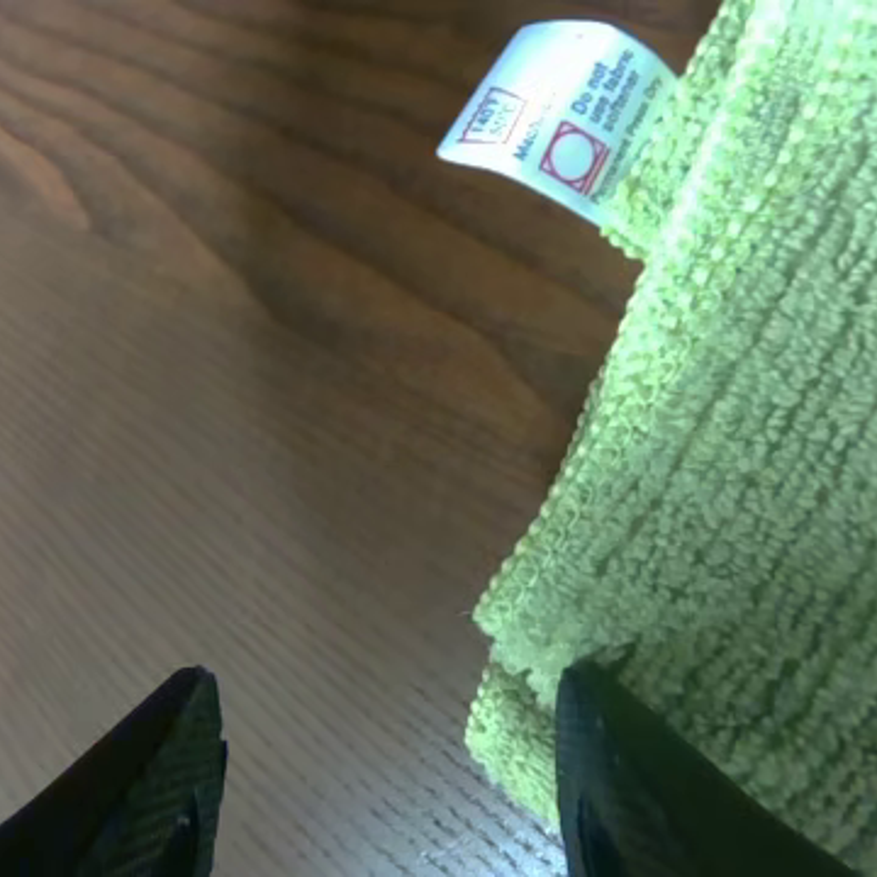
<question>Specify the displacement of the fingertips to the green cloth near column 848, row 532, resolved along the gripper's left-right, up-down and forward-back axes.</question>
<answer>Right: 0.054 m / up: 0.023 m / forward: 0.006 m</answer>
